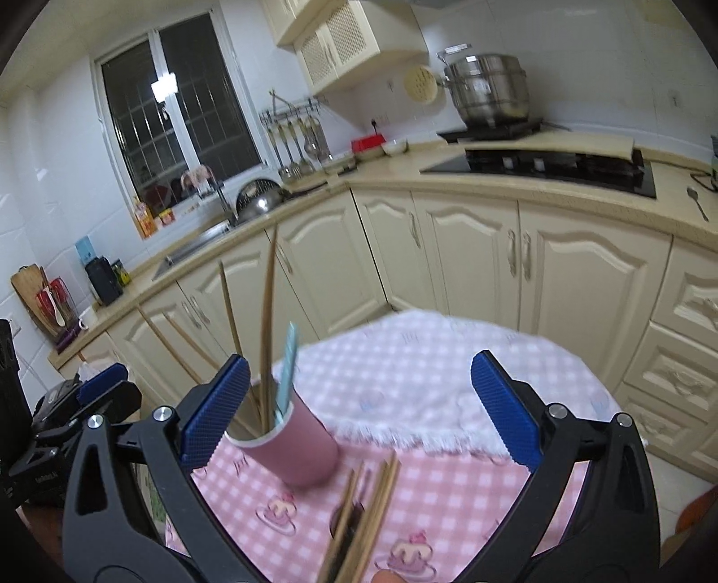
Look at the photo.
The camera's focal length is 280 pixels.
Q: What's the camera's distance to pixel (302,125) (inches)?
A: 59.8in
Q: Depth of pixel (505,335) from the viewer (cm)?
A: 32.5cm
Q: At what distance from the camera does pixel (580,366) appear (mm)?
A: 238mm
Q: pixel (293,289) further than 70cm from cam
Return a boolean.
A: true
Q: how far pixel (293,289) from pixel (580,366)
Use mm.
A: 1125mm
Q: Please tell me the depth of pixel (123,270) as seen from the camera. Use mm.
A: 1118mm
